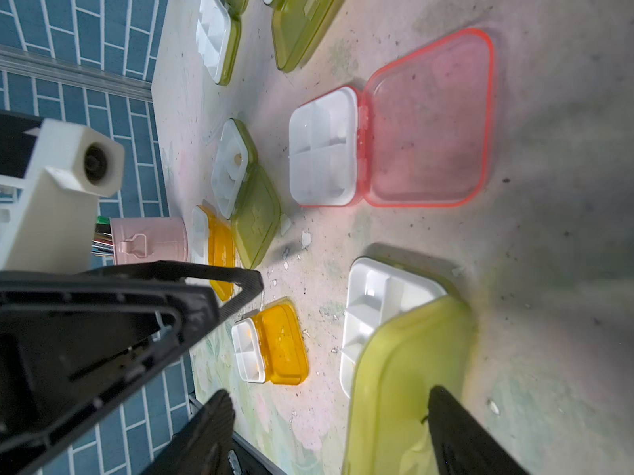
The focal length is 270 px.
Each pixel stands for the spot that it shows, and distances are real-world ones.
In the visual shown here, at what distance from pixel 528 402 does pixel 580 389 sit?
2.1 cm

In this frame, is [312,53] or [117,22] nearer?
[312,53]

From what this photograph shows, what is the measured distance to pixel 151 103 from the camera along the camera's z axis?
72.7 cm

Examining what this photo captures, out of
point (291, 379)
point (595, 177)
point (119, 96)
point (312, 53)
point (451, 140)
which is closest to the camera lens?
point (595, 177)

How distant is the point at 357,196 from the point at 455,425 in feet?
0.411

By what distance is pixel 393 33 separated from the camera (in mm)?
153

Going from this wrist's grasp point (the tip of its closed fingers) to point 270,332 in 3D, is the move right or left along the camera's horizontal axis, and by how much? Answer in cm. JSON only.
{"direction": "left", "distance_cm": 5.1}

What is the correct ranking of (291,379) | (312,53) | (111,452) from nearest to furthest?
(312,53) → (291,379) → (111,452)

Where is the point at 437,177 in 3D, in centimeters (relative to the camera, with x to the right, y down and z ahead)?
(6.3, -2.9, 13.9)

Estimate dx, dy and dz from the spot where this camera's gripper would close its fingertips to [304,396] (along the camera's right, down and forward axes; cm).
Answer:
(-1.4, 8.8, 15.6)

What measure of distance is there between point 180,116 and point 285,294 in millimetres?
412

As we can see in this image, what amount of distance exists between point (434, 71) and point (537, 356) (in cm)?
13.3

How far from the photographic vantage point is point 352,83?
0.179m

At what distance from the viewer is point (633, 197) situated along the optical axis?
3.47 inches

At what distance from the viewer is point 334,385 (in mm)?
216

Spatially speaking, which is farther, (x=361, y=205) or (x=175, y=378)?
(x=175, y=378)

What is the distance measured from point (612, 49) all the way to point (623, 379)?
0.107 metres

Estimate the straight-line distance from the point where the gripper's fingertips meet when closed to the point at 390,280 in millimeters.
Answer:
73

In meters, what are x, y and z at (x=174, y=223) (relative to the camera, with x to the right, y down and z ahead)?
(-0.276, -0.025, 0.529)

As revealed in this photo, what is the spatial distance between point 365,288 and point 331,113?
0.350 ft

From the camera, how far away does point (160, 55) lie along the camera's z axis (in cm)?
57.9

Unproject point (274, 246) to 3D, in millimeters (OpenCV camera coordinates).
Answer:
(-42, 9, 272)

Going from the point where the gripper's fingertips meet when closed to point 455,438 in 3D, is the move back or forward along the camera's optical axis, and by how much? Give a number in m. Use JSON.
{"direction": "back", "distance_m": 0.022}

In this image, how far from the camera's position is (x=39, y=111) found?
1.954 feet

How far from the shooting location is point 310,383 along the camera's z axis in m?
0.241

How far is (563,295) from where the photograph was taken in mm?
103

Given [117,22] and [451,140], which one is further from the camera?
[117,22]
